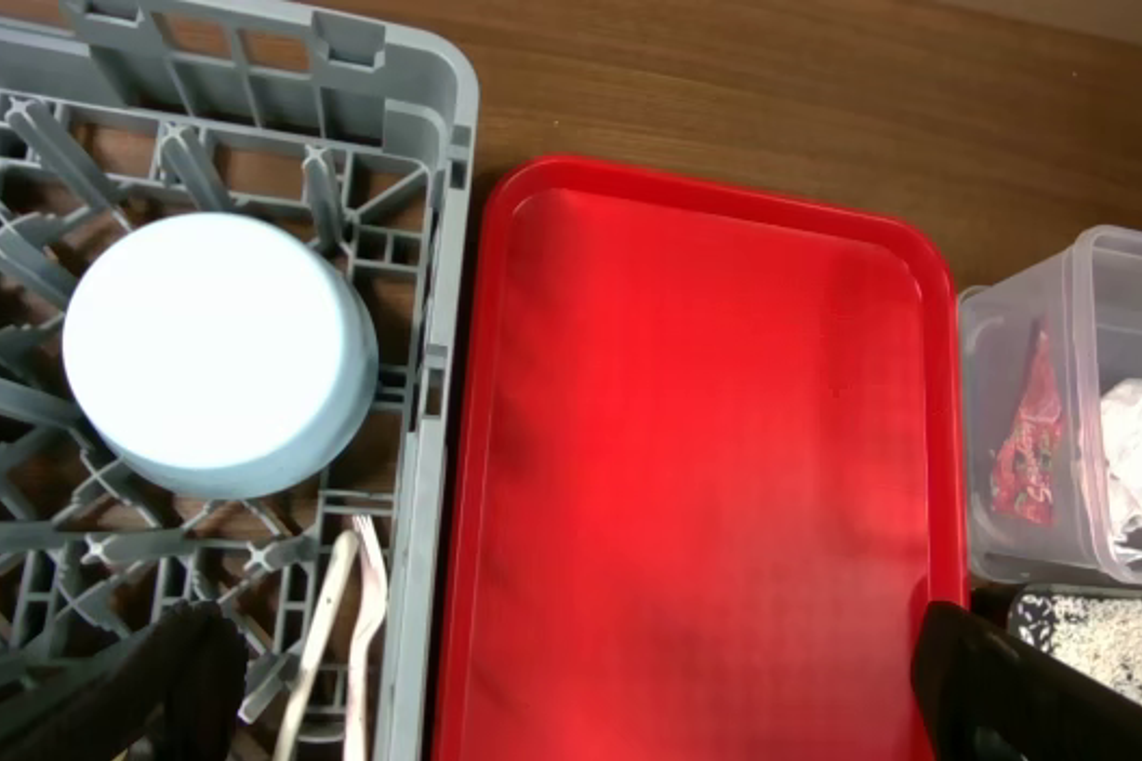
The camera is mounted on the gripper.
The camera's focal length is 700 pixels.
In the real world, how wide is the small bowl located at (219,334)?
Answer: 0.111 meters
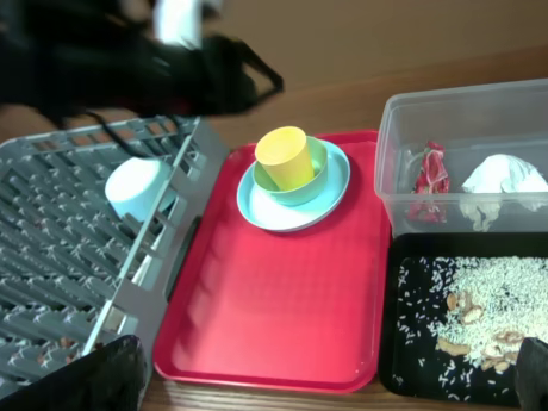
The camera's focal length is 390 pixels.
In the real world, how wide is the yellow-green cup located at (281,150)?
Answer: 0.070 meters
